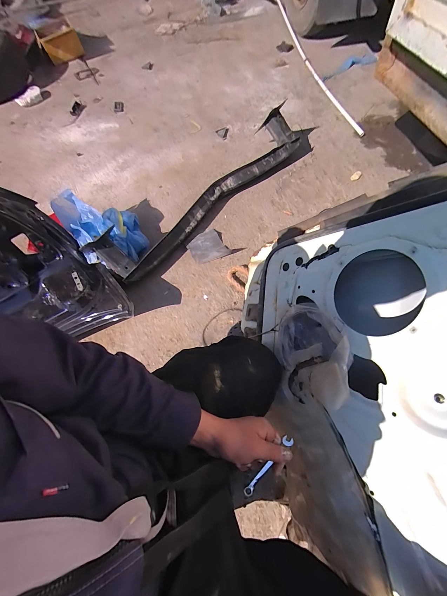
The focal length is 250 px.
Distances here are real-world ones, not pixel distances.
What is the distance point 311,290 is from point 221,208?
0.761m

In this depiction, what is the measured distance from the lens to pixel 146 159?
4.448ft

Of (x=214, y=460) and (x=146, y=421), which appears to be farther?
(x=214, y=460)

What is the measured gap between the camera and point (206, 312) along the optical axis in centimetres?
91.2

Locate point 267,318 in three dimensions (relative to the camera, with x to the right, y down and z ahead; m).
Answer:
(0.111, 0.051, 0.615)

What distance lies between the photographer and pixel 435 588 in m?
0.310

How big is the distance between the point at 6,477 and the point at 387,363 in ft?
1.507

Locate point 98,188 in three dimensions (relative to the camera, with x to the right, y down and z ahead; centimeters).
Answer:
(-64.9, -57.1, 128.2)

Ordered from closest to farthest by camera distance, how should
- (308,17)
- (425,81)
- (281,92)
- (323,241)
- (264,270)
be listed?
(323,241) < (264,270) < (425,81) < (281,92) < (308,17)

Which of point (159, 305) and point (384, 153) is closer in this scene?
point (159, 305)

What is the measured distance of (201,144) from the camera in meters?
1.355

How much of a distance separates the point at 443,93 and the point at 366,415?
91.7 centimetres

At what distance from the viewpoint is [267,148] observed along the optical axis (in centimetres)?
134.8

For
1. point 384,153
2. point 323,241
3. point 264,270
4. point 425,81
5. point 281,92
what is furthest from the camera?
point 281,92

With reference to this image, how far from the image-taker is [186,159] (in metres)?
1.329

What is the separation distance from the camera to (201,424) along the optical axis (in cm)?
39.1

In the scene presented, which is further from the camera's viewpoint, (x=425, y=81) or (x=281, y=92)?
(x=281, y=92)

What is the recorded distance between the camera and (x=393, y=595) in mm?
344

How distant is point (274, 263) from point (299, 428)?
370mm

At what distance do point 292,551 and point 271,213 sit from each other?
1.071 meters

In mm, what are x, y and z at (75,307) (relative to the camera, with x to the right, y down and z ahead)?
(-509, 32, 846)

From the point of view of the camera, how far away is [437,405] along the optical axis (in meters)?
0.340

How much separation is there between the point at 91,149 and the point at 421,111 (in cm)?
152.8
